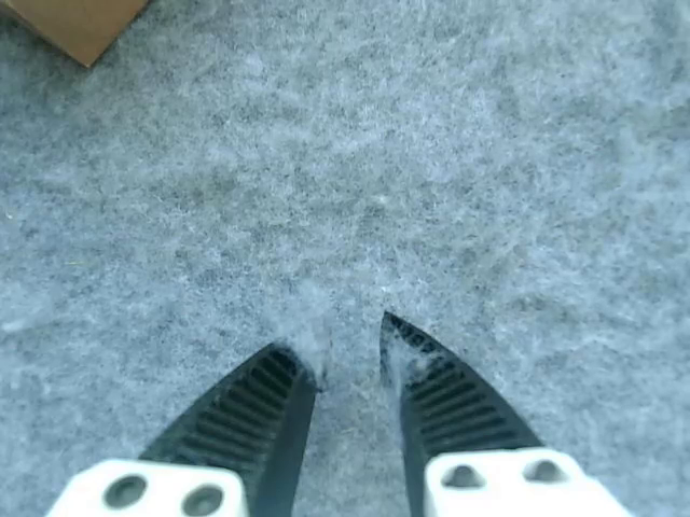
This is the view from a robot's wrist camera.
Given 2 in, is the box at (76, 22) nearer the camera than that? No
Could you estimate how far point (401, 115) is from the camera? About 13.7 cm
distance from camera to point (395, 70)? About 13.8 cm
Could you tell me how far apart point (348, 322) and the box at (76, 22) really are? About 10.9 cm
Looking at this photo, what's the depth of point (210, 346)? About 13.7 cm
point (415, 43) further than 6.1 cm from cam Yes
